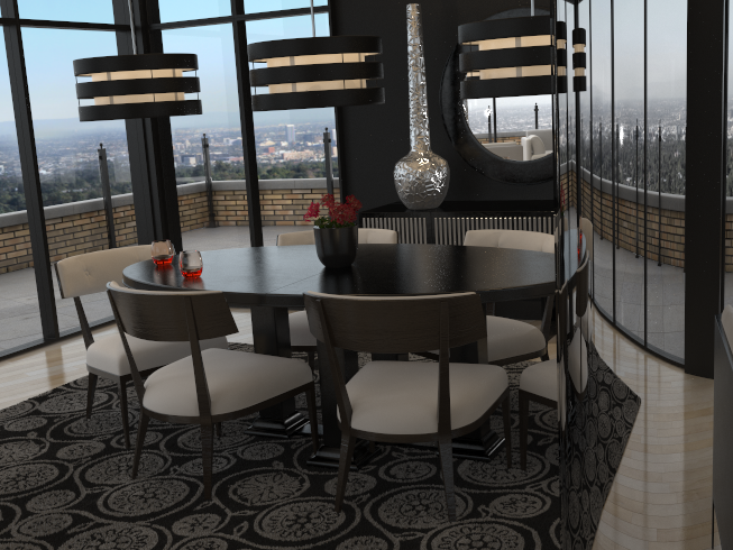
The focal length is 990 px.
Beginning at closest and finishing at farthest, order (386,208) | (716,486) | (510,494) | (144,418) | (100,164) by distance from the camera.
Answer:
(716,486), (510,494), (144,418), (386,208), (100,164)

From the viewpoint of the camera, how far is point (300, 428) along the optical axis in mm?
4360

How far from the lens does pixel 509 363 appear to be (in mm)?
4190

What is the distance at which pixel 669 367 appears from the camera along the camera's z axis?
0.31 meters

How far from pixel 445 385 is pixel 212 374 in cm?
101

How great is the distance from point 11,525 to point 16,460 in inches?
28.2

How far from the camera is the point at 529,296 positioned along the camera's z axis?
3.47 m

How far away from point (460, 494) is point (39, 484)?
168 cm

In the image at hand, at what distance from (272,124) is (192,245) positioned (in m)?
1.15

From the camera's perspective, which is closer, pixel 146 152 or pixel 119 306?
pixel 119 306

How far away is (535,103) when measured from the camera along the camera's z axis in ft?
19.9

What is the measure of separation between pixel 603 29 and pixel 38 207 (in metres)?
6.38

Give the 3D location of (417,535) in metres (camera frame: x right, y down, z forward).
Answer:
(0.17, 0.86, 3.25)

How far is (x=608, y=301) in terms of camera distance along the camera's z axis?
1.14 feet

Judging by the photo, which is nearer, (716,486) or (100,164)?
(716,486)

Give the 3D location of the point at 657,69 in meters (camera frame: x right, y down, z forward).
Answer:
(0.09, -0.06, 0.30)

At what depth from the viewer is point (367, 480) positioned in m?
3.76

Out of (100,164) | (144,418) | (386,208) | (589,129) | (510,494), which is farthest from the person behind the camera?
(100,164)

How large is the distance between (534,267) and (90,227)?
396 centimetres

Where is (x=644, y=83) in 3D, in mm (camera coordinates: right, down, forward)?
(86, -59, 309)

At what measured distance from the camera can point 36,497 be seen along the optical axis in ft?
12.4

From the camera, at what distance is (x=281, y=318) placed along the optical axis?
14.1 feet

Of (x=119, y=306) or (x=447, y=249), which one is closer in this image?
(x=119, y=306)
